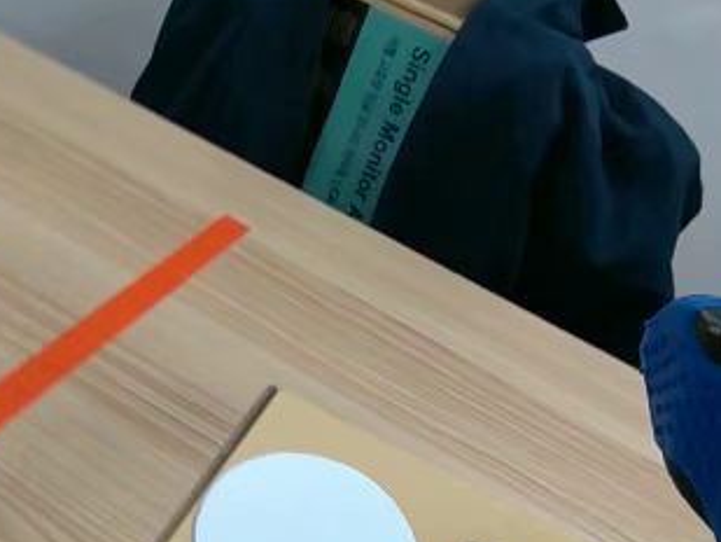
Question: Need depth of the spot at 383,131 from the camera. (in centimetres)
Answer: 65.4 centimetres

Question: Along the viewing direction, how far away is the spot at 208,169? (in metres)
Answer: 0.604 metres

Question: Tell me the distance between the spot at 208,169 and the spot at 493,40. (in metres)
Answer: 0.206 metres

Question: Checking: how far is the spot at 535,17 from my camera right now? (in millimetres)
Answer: 636 millimetres

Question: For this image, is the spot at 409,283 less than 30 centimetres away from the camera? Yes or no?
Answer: No

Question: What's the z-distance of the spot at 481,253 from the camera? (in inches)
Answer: 25.2 inches

